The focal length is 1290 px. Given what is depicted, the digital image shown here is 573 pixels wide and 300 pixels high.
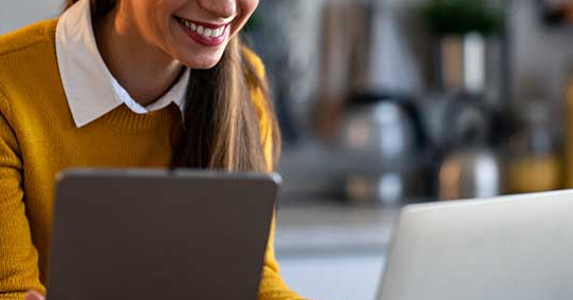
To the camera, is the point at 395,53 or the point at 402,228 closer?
the point at 402,228

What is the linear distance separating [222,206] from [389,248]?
143mm

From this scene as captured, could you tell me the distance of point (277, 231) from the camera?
101 inches

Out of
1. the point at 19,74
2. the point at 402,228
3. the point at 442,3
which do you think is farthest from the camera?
the point at 442,3

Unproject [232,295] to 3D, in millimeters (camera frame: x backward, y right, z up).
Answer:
(-1125, -47, -125)

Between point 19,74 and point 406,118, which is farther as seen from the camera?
point 406,118

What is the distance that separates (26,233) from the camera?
1463 mm

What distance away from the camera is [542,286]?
1.24 metres

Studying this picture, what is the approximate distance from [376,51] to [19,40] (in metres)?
1.61

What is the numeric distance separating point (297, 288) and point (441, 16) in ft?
2.84

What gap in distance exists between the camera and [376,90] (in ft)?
10.3

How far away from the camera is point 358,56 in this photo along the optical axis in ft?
10.4

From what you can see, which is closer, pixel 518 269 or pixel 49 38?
pixel 518 269

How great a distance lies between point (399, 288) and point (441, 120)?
223 centimetres

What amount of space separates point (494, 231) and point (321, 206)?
1894mm

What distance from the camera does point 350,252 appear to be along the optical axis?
2664mm

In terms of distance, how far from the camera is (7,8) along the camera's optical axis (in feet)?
9.97

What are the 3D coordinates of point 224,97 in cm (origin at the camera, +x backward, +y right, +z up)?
(-165, -8, 7)

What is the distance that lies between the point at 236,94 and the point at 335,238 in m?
1.01

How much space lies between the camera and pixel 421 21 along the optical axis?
324 centimetres

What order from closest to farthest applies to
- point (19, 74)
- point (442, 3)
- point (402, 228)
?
1. point (402, 228)
2. point (19, 74)
3. point (442, 3)

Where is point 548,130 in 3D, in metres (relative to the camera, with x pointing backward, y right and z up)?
(-3.26, 0.67, 0.05)

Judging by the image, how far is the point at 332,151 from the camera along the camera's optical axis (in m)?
3.24
